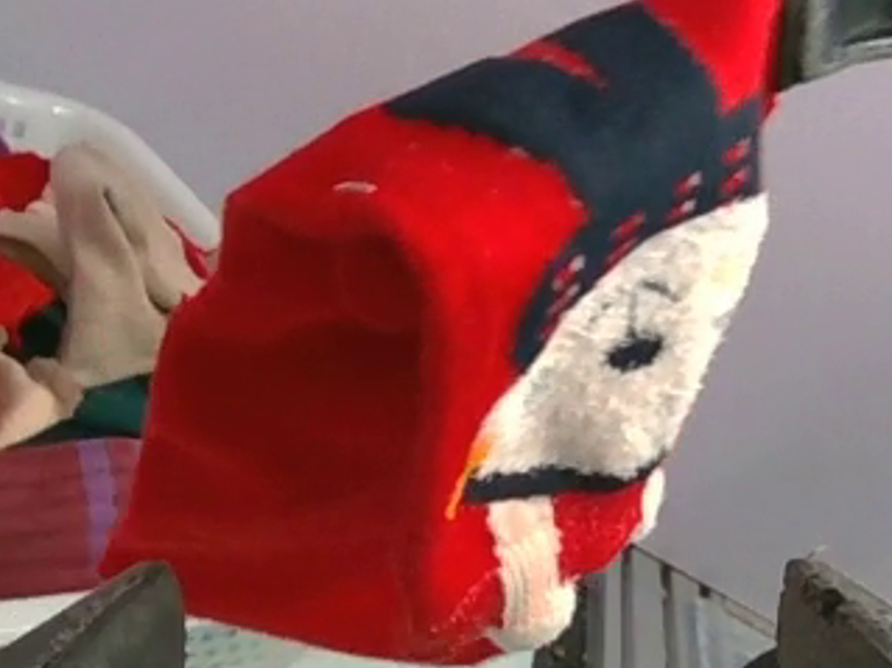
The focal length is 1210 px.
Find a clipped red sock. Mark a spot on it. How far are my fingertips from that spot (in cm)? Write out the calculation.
Where the fingertips would meet: pixel (480, 586), depth ~ 14.9 cm
Clipped red sock: pixel (440, 342), depth ~ 12.9 cm
Ahead = object depth - fingertip depth = 12.9 - 14.9 = -2.0 cm
Right of the fingertips ~ -0.4 cm
Down from the fingertips ~ -2.9 cm
Total distance = sqrt(ahead**2 + right**2 + down**2) = sqrt((-2.0)**2 + (-0.4)**2 + (-2.9)**2) = 3.5 cm
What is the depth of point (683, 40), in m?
0.148
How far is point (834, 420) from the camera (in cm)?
73.2
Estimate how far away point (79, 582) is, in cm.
38.5
